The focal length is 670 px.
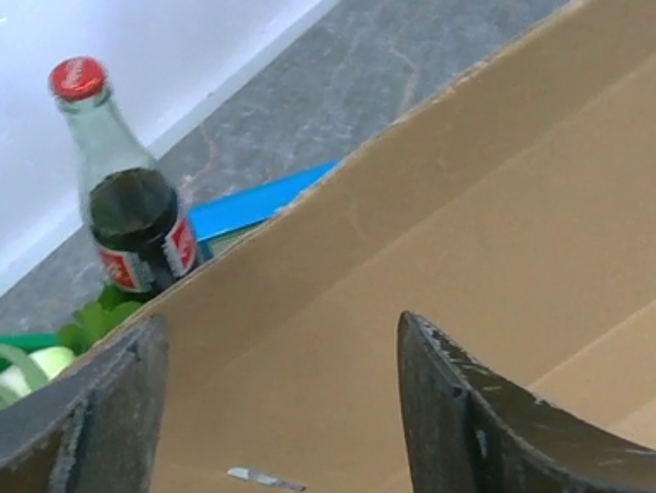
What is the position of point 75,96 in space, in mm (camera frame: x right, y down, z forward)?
(-124, -74, 321)

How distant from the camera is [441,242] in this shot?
0.214 m

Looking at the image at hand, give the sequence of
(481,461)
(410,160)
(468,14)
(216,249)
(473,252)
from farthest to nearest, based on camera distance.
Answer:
(468,14)
(216,249)
(473,252)
(410,160)
(481,461)

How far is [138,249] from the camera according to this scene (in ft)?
1.313

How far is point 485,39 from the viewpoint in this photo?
0.768 metres

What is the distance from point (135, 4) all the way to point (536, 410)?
599 mm

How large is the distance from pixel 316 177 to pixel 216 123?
17.1 cm

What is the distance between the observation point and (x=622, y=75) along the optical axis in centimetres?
19.5

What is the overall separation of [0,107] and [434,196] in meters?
0.462

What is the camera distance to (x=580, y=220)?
0.240 meters

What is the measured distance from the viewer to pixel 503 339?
0.280 metres

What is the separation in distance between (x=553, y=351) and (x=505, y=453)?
0.245 m

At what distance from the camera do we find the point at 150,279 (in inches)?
16.67

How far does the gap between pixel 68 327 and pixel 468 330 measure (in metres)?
0.287

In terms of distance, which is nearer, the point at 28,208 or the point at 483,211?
the point at 483,211

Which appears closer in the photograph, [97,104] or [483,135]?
[483,135]

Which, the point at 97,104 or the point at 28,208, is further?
the point at 28,208

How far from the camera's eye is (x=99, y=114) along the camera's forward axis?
33.8cm

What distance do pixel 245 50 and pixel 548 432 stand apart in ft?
2.389

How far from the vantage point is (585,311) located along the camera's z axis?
29.2cm

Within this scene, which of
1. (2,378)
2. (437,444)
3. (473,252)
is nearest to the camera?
(437,444)

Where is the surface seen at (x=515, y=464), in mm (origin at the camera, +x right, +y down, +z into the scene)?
(20, 23, 72)

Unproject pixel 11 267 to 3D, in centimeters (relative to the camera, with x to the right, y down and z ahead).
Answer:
(-29.5, 2.0, 60.2)
